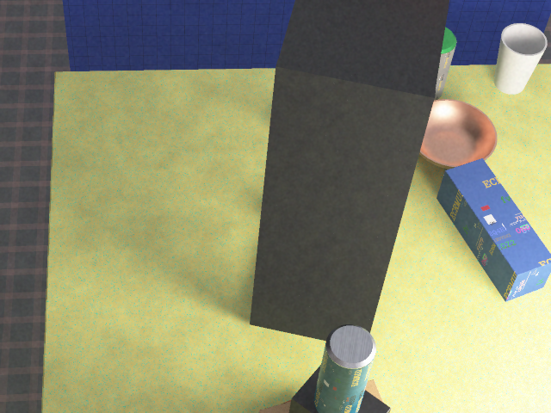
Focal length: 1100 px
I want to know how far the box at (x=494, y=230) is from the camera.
159 centimeters

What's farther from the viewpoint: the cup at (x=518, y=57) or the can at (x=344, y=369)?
the cup

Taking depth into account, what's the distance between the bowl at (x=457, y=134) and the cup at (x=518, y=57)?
16 centimeters

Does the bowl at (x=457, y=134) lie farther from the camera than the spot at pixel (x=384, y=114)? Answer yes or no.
yes

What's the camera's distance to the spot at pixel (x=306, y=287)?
144 centimeters

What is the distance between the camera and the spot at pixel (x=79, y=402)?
145 centimeters

